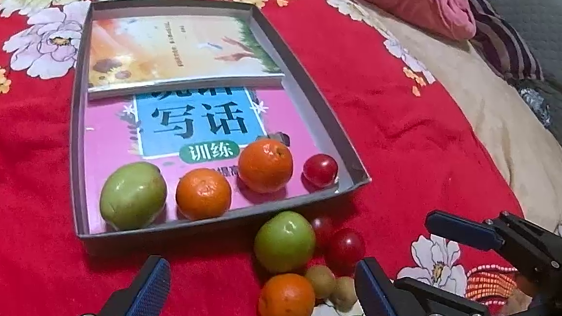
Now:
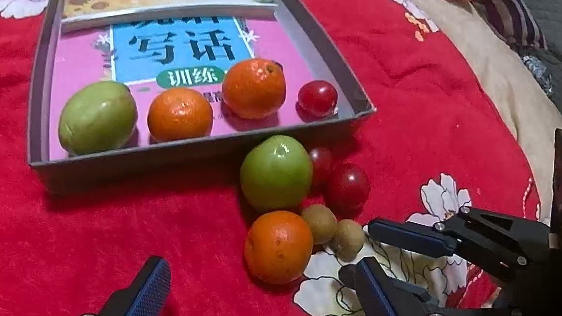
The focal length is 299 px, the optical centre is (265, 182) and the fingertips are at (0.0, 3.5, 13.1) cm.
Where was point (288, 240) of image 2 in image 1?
[294, 297]
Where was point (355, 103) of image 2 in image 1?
[353, 172]
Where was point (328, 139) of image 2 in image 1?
[329, 208]
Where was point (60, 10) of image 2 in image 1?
[85, 79]
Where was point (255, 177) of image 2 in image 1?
[267, 246]
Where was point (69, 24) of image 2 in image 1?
[96, 93]
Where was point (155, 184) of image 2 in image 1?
[183, 251]
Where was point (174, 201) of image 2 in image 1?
[199, 265]
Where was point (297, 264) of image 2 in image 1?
out of view
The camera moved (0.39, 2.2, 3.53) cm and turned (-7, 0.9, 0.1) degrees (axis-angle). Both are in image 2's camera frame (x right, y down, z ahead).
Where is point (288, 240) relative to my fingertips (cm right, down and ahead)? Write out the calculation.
Match in image 1: (294, 297)
Lens distortion: too large to triangulate
Estimated depth ~ 15.3 cm
Right of the camera = (x - centre x) * depth / focal length = (288 - 265) * 15.3 / 299 = 1.2 cm
Down from the camera = (y - centre y) * depth / focal length = (240 - 182) * 15.3 / 299 = 3.0 cm
From the fingertips = (right, down, depth) - fingertips = (1.2, 3.0, 15.3) - (0.0, 3.5, 13.1) = (1.2, -0.5, 2.2) cm
Between the fingers? no
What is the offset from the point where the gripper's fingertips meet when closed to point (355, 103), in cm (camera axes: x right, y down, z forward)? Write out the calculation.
Match in image 1: (353, 172)
Lens distortion: too large to triangulate
Estimated depth ~ 22.3 cm
Right of the camera ~ 7.1 cm
Down from the camera ~ -6.2 cm
From the fingertips = (right, down, depth) - fingertips = (7.1, -6.2, 22.3) - (0.0, 3.5, 13.1) = (7.1, -9.7, 9.2) cm
Between the fingers? no
